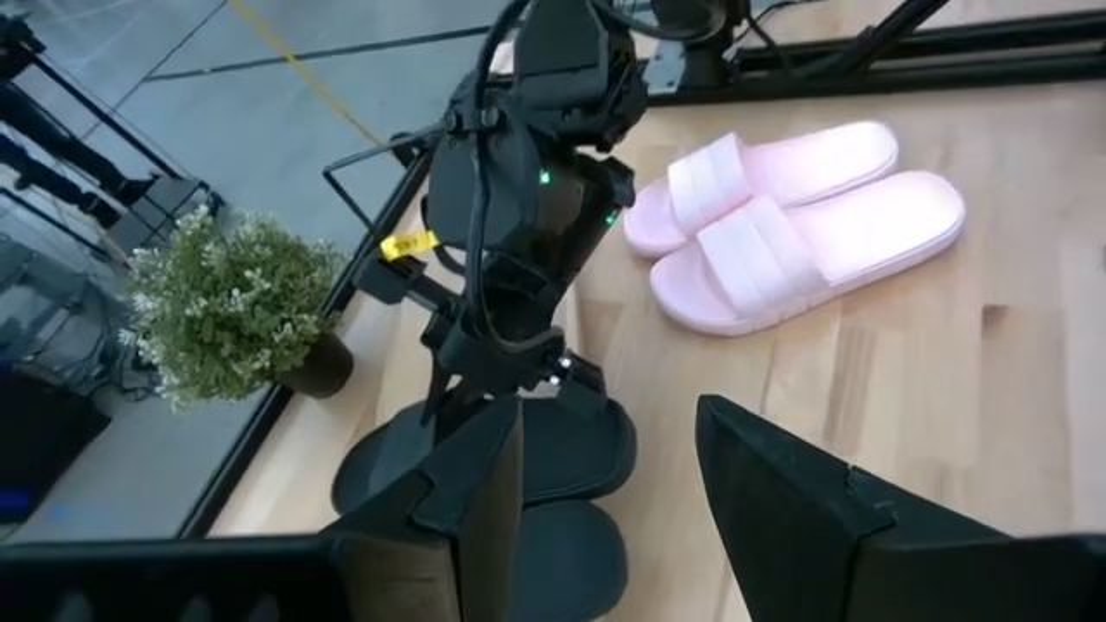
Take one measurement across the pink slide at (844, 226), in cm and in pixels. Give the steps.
Real span ≈ 25.1 cm
Edge pixels: (661, 305), (947, 183)
Span in pixels = sqrt((947 - 661)^2 + (305 - 183)^2) = 311 px
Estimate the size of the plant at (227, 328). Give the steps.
Real span ≈ 15.2 cm
Edge pixels: (220, 398), (239, 224)
Span in pixels = sqrt((239 - 220)^2 + (398 - 224)^2) = 175 px
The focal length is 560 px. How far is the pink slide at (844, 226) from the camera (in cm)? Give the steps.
Depth = focal length * real span / span in pixels = 560 * 25.1 / 311 = 45.2 cm
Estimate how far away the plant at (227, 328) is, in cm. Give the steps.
Depth = focal length * real span / span in pixels = 560 * 15.2 / 175 = 48.6 cm
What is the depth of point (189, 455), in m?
1.894
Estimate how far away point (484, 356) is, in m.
0.316
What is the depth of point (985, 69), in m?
0.526
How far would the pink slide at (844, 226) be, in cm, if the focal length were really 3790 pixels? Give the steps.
Depth = focal length * real span / span in pixels = 3790 * 25.1 / 311 = 305.9 cm
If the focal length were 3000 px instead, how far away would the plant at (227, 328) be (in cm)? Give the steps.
Depth = focal length * real span / span in pixels = 3000 * 15.2 / 175 = 260.6 cm
